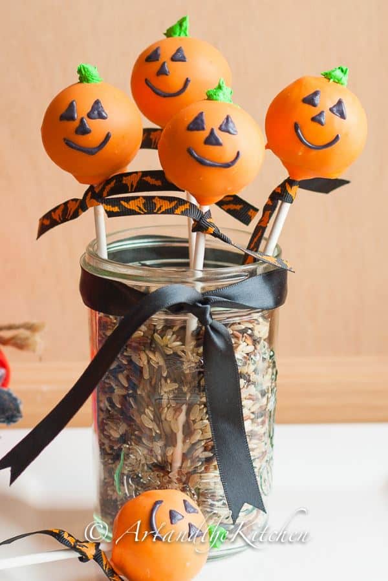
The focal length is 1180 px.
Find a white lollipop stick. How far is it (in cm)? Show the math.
Position in the image: (189, 333)
Opposite edges: (175, 470), (204, 207)
Span in pixels = √((204 - 175)² + (470 - 207)²) = 265 px
Physical span ≈ 10.8 cm
Depth = focal length × physical span / span in pixels = 1180 × 10.8 / 265 = 48.1 cm
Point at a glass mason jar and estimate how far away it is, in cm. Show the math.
Position in the image: (174, 382)
Opposite edges: (172, 227), (211, 555)
Span in pixels = √((211 - 172)² + (555 - 227)²) = 330 px
Physical span ≈ 13.9 cm
Depth = focal length × physical span / span in pixels = 1180 × 13.9 / 330 = 49.7 cm
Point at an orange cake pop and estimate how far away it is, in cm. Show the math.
Position in the image: (310, 142)
Opposite edges: (246, 262), (343, 66)
Span in pixels = √((343 - 246)² + (262 - 66)²) = 219 px
Physical span ≈ 8.5 cm
Depth = focal length × physical span / span in pixels = 1180 × 8.5 / 219 = 45.8 cm
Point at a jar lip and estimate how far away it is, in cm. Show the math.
Position in the image: (165, 271)
Opposite edges: (82, 255), (278, 255)
Span in pixels = 278 - 82 = 196 px
Physical span ≈ 8.1 cm
Depth = focal length × physical span / span in pixels = 1180 × 8.1 / 196 = 48.8 cm
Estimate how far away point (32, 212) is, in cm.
65.5
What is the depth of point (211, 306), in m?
0.47
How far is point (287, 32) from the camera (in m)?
0.64
